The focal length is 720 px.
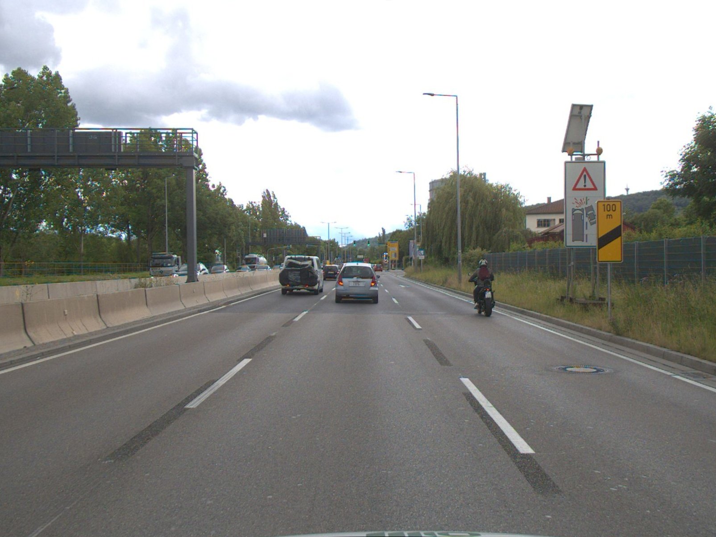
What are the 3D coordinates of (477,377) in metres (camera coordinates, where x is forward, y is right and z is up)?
(10.08, 1.67, -1.45)

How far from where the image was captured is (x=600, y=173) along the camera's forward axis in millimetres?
21556

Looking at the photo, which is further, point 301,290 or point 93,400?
point 301,290

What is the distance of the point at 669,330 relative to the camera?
44.7 ft

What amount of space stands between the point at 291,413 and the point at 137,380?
3.06 meters

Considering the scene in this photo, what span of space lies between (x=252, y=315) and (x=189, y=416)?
1449cm

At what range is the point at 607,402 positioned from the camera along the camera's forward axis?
8.19m

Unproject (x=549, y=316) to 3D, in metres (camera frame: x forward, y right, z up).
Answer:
(20.36, 5.45, -1.31)

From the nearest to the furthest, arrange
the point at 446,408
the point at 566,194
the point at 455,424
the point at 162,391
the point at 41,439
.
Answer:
the point at 41,439 < the point at 455,424 < the point at 446,408 < the point at 162,391 < the point at 566,194

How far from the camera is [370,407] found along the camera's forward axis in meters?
7.83

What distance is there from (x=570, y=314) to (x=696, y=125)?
17967mm

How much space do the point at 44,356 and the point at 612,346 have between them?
407 inches

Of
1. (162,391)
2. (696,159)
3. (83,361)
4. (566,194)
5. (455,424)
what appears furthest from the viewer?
(696,159)

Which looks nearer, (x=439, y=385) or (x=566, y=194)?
(x=439, y=385)

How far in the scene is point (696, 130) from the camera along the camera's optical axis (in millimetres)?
31866

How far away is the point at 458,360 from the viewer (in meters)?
11.8

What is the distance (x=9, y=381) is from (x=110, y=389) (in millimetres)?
1592

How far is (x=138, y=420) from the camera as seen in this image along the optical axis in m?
7.18

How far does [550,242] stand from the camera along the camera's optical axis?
4071 cm

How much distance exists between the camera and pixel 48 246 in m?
75.3

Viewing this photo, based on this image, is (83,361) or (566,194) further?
(566,194)

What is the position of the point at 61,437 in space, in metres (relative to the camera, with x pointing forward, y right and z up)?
(6.51, -2.62, -1.43)

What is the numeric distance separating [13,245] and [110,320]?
52.6 metres
